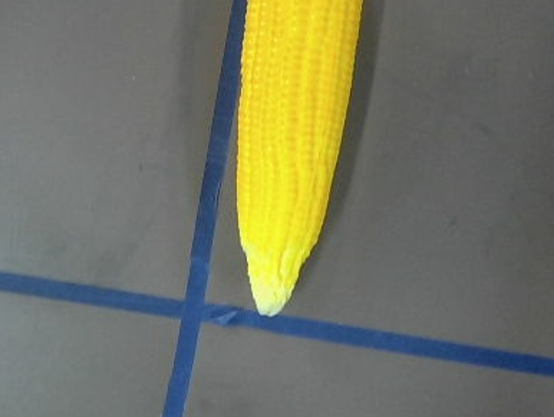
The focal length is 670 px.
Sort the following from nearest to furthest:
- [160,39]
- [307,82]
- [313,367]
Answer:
[307,82] → [160,39] → [313,367]

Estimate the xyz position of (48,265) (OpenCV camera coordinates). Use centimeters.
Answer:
(-11.4, 2.8, 32.2)

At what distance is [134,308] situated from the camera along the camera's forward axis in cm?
33.0

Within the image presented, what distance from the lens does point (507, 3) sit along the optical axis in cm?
33.6

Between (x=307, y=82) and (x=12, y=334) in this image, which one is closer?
(x=307, y=82)

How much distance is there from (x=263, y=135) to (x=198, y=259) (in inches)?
3.05

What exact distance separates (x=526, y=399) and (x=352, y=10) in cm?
22.0

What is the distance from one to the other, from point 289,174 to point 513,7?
5.64 inches

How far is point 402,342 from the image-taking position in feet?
1.15

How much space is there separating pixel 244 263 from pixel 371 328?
73mm

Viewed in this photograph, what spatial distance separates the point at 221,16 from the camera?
320mm

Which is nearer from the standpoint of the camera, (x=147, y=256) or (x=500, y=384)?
(x=147, y=256)

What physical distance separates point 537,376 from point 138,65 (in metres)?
0.26

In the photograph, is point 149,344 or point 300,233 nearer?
point 300,233

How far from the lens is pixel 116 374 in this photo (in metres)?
0.33

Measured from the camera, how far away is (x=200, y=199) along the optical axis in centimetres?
32.8

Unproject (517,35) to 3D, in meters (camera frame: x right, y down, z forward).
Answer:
(0.116, -0.084, 0.339)

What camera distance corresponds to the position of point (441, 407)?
358mm

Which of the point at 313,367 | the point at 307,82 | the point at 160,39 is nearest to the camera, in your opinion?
the point at 307,82

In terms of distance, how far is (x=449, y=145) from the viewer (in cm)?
34.1

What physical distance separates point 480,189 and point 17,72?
0.23 m

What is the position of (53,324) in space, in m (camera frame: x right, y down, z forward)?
(-0.112, 0.058, 0.326)

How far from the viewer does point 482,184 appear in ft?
1.14
